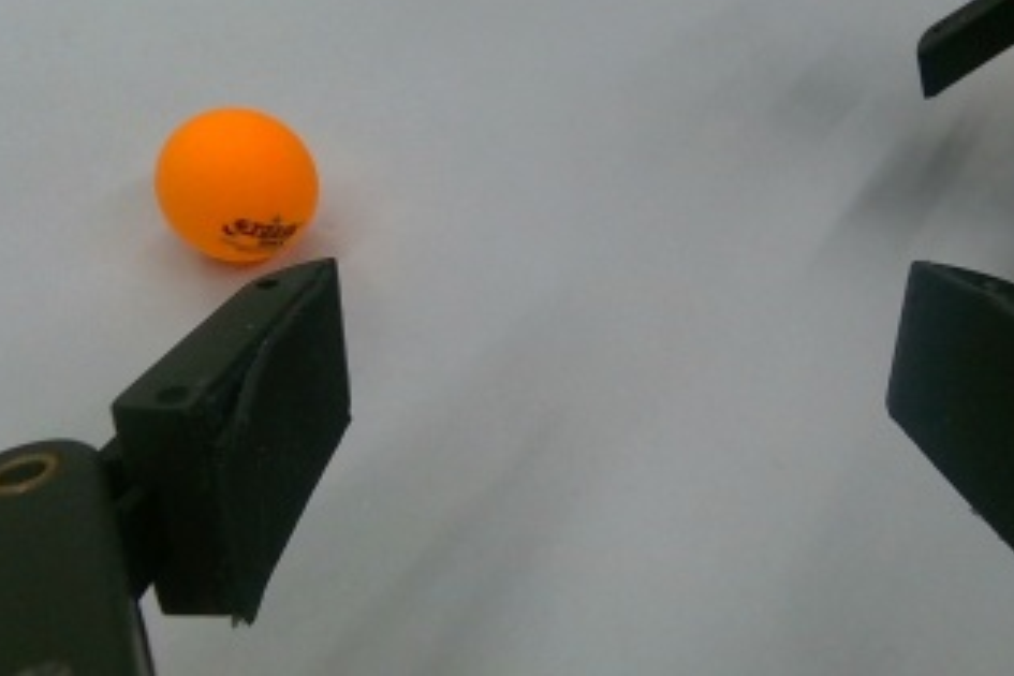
How wide does the ball near (236, 185) measure?

about 39 mm

What's the z-distance of the ball near (236, 185) from the camera?

about 171 mm

